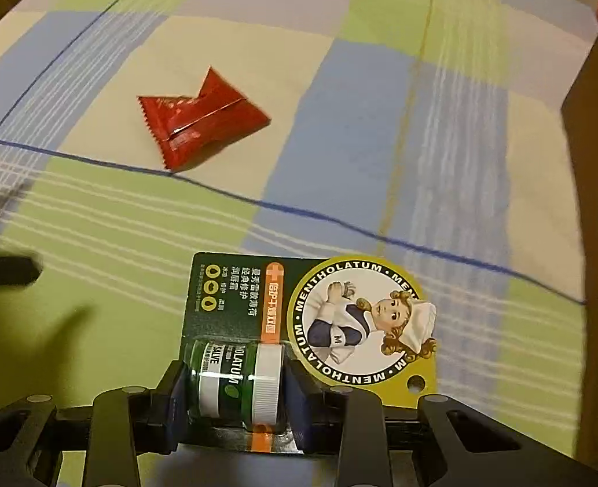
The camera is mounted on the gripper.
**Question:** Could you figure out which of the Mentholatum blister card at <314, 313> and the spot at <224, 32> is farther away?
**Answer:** the spot at <224, 32>

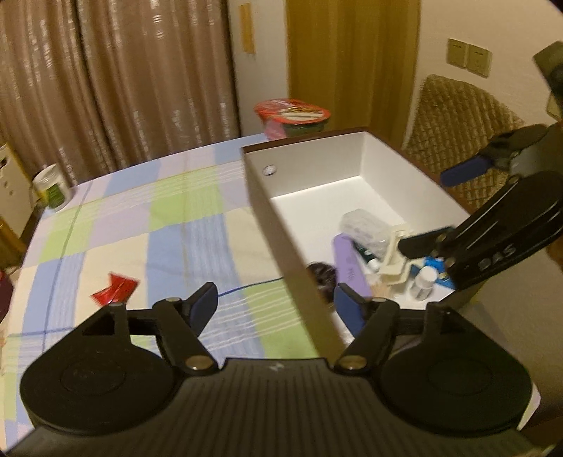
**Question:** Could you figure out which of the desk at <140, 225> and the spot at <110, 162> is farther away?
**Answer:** the spot at <110, 162>

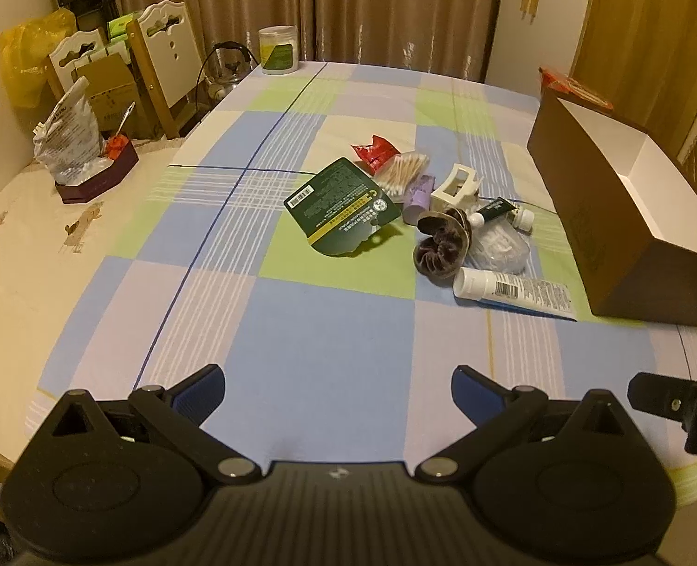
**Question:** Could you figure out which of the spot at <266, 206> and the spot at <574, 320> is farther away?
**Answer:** the spot at <266, 206>

